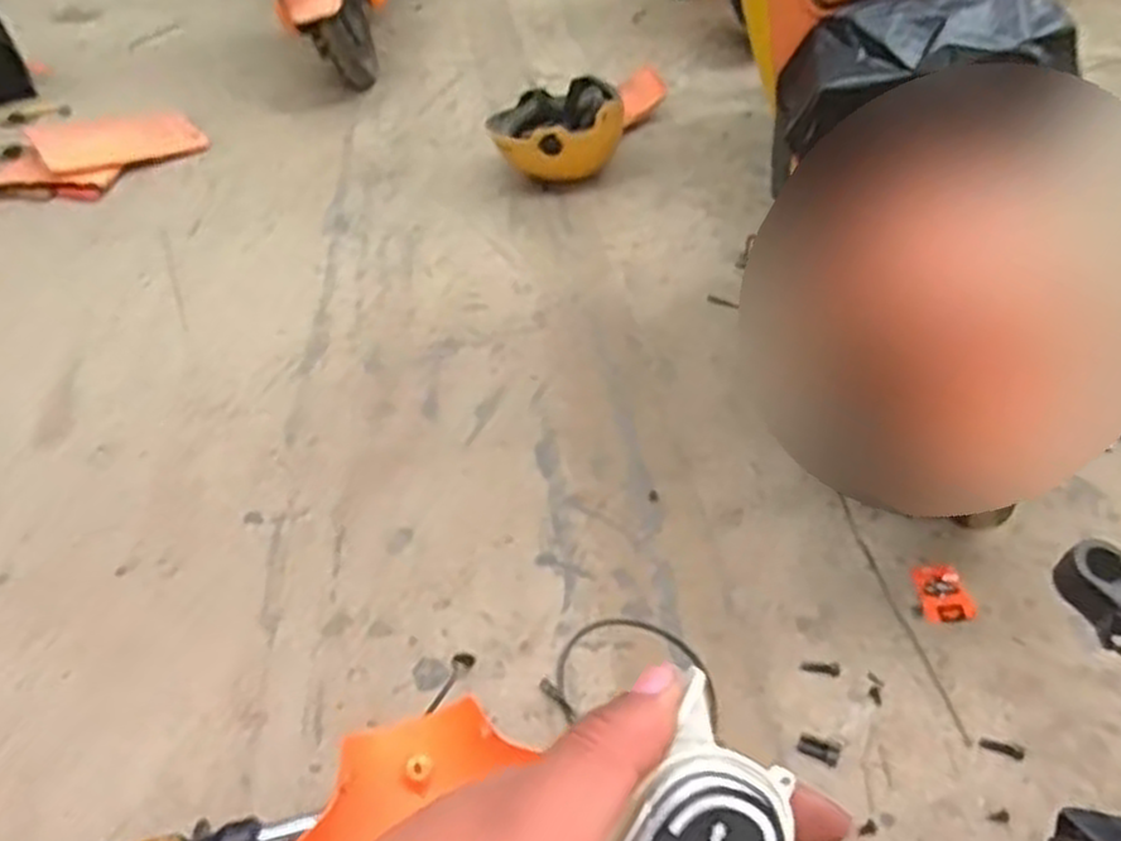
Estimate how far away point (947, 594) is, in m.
0.98
